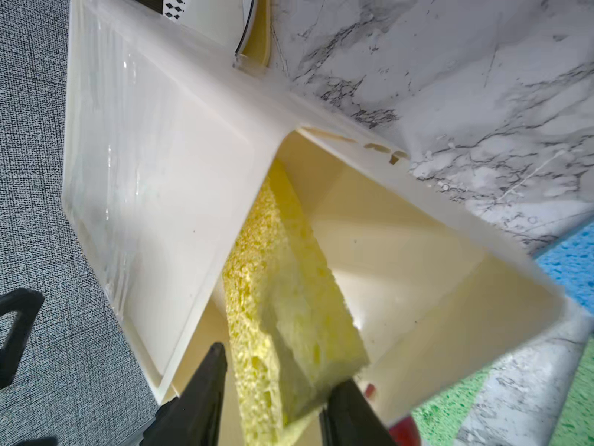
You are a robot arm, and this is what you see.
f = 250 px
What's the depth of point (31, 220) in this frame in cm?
44
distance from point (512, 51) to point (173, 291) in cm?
30
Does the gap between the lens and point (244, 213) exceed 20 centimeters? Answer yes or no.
No.
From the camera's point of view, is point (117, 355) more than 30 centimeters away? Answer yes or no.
Yes.
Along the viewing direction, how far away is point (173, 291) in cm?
13
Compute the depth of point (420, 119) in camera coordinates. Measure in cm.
26
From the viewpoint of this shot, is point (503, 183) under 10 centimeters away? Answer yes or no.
No.
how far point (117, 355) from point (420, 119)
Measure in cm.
78
